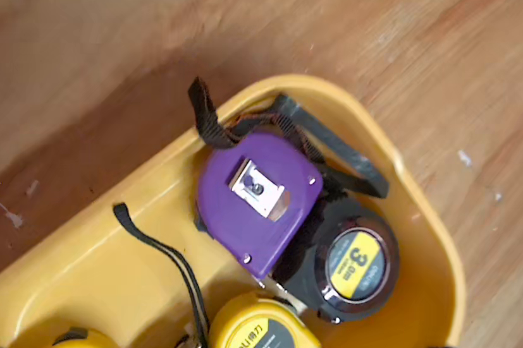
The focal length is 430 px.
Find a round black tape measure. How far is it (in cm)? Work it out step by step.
Pixel: (338, 266)
Edge pixels: (314, 309), (377, 214)
Size in the image = sqrt((377 - 314)^2 + (309 - 214)^2) = 114 px
Real size ≈ 6.2 cm
Distance from the camera = focal length * real size / size in the image = 430 * 6.2 / 114 = 23.4 cm
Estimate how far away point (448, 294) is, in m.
0.23
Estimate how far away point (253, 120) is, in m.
0.24
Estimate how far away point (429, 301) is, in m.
0.24
